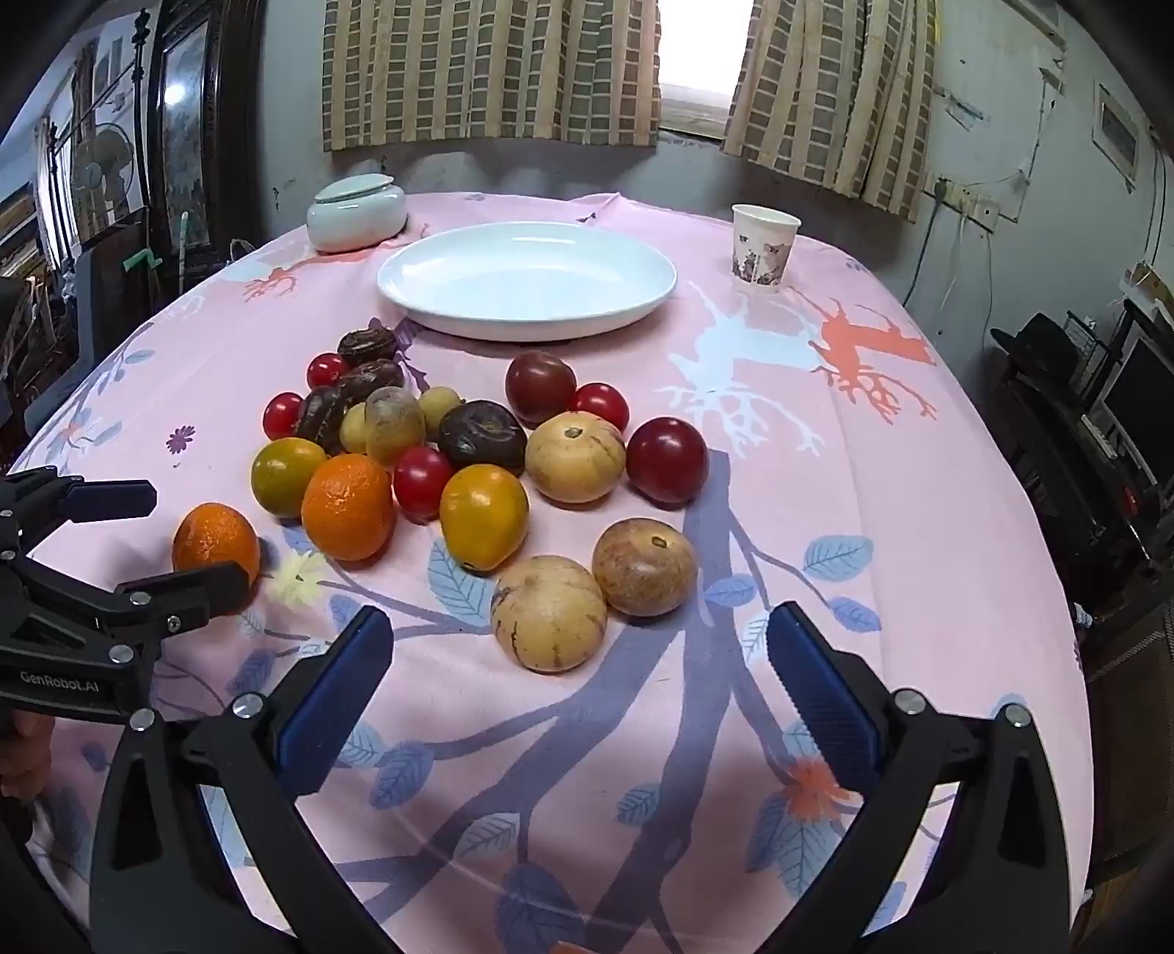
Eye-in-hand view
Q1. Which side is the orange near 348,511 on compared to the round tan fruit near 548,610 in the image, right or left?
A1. left

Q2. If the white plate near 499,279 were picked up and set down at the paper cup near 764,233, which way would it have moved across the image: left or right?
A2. right

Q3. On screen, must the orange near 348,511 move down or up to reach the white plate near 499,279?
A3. up

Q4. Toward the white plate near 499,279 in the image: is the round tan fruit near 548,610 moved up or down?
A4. up

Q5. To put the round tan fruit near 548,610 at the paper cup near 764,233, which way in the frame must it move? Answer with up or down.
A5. up

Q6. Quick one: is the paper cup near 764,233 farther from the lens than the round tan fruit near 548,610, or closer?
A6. farther

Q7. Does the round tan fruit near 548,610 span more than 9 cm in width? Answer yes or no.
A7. no

